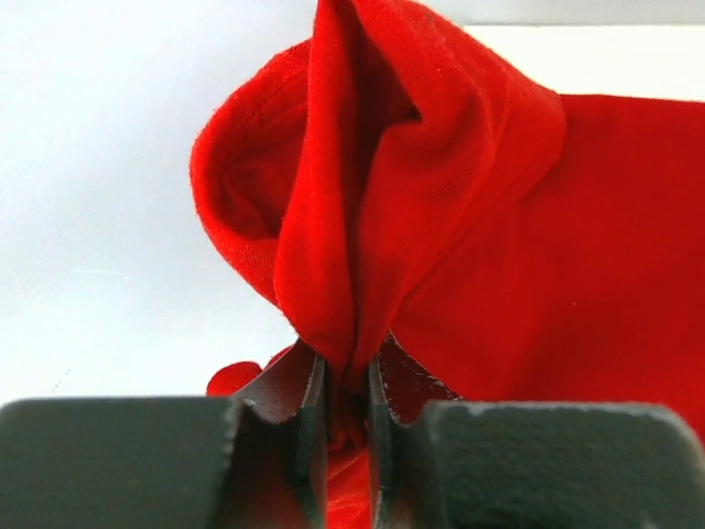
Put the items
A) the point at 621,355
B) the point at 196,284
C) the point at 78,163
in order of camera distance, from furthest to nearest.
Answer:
1. the point at 196,284
2. the point at 78,163
3. the point at 621,355

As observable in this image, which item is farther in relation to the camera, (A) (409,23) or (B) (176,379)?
(B) (176,379)

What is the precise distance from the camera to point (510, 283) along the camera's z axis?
0.561 ft

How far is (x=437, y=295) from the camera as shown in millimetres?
157

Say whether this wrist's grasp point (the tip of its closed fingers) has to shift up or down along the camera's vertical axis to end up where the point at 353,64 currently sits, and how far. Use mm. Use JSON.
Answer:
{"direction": "up", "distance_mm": 69}

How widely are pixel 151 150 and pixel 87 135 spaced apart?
0.120 ft

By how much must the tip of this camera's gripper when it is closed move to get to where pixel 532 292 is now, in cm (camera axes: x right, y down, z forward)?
(7.3, -0.9, 2.5)

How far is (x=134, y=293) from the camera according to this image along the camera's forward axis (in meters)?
0.297

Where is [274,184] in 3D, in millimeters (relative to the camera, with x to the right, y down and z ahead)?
(-23, -24, 121)

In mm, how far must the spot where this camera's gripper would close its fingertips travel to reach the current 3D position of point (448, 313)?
38

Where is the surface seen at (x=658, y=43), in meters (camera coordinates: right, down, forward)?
(0.190, -0.143, 0.268)

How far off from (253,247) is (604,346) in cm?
14.7

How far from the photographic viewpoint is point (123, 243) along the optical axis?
28.0 centimetres

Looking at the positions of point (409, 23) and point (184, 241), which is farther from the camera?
point (184, 241)

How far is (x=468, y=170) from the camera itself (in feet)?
0.363

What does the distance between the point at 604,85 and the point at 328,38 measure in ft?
0.850

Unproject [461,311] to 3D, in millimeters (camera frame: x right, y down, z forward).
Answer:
(40, 15, 163)

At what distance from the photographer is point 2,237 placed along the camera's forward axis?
0.763 feet

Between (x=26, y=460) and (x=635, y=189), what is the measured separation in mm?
208

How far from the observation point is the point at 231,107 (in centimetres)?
10.8

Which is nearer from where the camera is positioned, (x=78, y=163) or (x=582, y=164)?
(x=582, y=164)

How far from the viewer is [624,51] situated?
0.278m

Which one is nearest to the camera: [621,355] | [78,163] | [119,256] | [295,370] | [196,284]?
[295,370]

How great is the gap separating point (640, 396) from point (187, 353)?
303 millimetres

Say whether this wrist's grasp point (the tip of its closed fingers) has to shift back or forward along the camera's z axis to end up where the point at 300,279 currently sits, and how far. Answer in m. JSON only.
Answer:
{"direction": "back", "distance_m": 0.053}

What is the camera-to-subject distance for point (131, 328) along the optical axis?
0.998 feet

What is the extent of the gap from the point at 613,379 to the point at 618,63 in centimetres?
22.0
